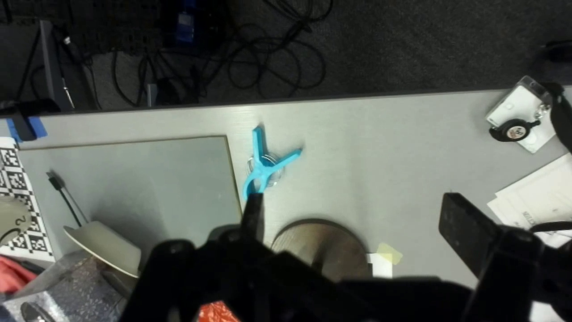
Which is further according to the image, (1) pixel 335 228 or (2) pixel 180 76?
(2) pixel 180 76

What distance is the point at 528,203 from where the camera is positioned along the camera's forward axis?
0.470m

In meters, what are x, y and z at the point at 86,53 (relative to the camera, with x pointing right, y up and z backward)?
(-0.806, 0.434, -1.322)

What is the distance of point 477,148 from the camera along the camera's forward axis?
18.07 inches

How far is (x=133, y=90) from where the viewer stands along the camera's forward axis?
1.352 m

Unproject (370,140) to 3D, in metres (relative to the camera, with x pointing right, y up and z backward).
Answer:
(0.123, 0.032, -0.484)

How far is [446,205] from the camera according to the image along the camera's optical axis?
0.151 m

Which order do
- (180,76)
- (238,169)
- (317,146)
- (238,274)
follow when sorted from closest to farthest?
(238,274), (317,146), (238,169), (180,76)

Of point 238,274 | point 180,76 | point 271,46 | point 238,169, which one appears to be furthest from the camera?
point 180,76

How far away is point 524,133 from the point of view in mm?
418

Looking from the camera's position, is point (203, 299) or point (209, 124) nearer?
point (203, 299)

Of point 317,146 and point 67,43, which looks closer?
point 317,146

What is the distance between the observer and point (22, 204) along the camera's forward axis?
65.8 centimetres

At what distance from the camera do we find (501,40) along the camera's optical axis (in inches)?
40.88

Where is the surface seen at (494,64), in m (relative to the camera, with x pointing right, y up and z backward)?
(0.674, 0.316, -1.065)

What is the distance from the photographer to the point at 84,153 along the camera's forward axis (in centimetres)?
58.3

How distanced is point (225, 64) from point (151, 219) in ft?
2.592

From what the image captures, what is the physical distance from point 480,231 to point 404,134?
1.195 ft

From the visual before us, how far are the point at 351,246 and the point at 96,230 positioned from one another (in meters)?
0.429

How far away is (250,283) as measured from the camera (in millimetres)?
98

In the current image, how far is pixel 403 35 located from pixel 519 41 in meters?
0.349

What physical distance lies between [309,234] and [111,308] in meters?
0.415

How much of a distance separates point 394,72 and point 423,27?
0.160 metres
